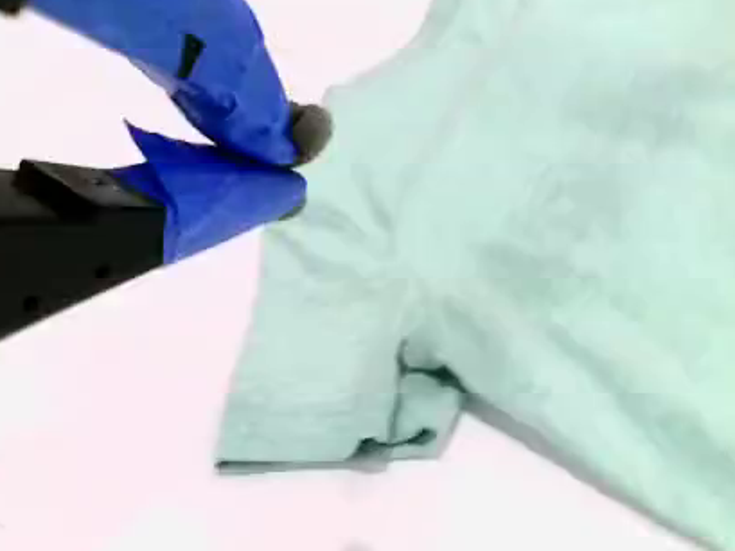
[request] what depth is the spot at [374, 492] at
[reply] roughly 19 centimeters
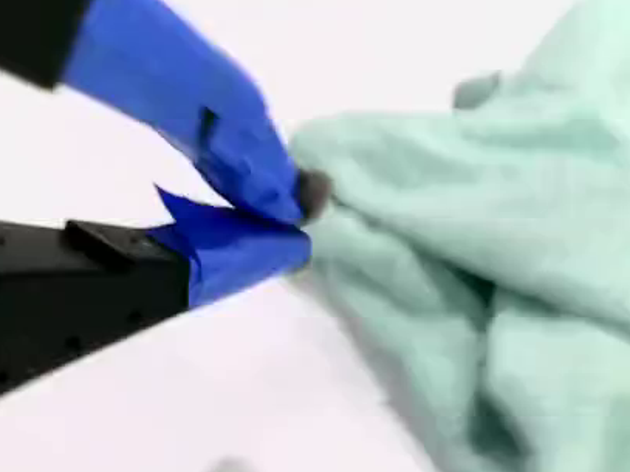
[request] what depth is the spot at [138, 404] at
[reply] roughly 17 centimeters
